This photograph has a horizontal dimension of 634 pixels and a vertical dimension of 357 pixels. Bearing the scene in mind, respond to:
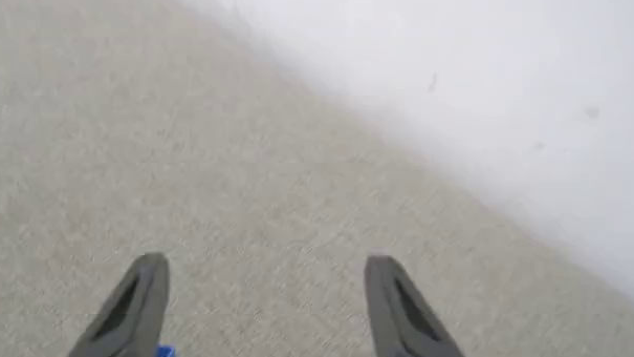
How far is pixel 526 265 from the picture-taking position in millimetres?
339

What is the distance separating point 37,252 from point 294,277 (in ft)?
0.459

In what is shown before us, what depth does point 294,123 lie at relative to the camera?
0.384m

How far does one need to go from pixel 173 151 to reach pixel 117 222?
0.067 metres

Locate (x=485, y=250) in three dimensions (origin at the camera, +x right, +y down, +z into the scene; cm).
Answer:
(10.7, 4.6, 33.9)

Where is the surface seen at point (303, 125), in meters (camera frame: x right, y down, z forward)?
(-0.011, -0.039, 0.385)

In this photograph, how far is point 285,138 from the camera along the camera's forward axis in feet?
1.210

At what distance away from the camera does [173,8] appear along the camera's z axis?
0.462 meters

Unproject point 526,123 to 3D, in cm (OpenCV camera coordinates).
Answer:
(17.5, -4.6, 45.5)

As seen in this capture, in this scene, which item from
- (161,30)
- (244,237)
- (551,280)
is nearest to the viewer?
(244,237)

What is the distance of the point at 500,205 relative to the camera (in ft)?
1.686

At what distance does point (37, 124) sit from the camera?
0.323 metres

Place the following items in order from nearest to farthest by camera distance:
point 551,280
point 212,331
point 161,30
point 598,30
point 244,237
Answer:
point 212,331
point 244,237
point 551,280
point 598,30
point 161,30

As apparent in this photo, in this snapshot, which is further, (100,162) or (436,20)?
(436,20)

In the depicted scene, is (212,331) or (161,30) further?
(161,30)

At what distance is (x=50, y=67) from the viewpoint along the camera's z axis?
1.198 ft

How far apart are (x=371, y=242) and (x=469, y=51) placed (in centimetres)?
21.8

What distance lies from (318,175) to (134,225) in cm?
12.5

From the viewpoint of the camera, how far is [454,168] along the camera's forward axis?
0.526 meters

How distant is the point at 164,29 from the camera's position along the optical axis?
1.426ft

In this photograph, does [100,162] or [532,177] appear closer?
[100,162]

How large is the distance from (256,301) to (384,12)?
31.6 centimetres

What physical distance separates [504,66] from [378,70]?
0.125 meters
